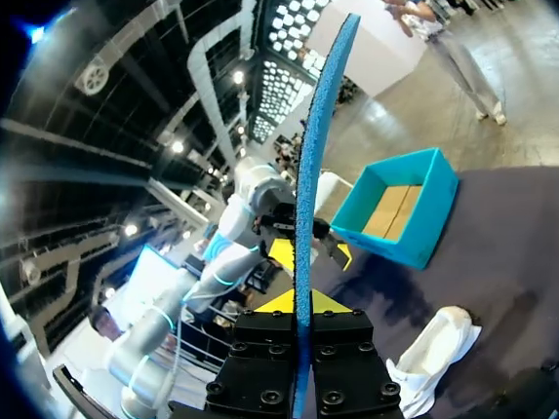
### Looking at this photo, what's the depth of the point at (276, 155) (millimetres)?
7163

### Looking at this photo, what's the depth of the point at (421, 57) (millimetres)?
3336

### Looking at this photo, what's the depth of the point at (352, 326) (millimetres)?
70

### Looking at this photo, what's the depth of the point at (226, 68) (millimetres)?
5486

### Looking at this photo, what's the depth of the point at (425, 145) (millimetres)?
1864

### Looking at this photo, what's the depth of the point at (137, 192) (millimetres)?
5465

